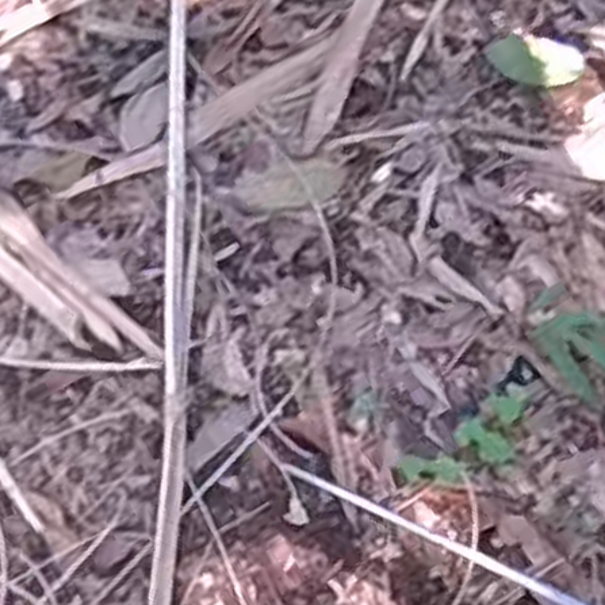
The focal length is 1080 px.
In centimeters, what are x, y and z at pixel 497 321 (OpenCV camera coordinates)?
(14.0, 1.4, 78.3)

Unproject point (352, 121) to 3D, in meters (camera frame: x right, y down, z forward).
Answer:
(0.040, -0.146, 0.872)

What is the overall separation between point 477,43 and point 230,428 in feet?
1.335

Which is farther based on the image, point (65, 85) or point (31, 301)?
point (65, 85)

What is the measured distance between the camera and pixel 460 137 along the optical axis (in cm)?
86.7

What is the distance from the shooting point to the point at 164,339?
0.762 m

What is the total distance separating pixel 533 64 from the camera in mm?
897

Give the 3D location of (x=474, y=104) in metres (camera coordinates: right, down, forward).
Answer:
(0.139, -0.160, 0.884)

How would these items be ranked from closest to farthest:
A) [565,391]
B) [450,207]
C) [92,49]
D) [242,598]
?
[242,598] < [565,391] < [450,207] < [92,49]

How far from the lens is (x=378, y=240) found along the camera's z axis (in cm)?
82.2

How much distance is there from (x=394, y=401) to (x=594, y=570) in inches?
6.77

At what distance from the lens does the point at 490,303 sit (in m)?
0.787

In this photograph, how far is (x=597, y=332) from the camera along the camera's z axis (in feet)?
2.526

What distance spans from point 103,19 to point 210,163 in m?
0.186

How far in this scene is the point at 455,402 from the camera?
2.485ft

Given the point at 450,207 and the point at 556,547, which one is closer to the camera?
the point at 556,547

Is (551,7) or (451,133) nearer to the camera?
(451,133)

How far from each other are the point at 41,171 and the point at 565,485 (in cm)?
45.8

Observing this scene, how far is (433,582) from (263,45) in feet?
1.560

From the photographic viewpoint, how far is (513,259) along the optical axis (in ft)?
2.647

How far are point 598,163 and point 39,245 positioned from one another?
0.434 meters

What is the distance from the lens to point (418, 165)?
85.2cm

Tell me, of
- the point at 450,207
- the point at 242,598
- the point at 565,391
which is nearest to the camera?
the point at 242,598
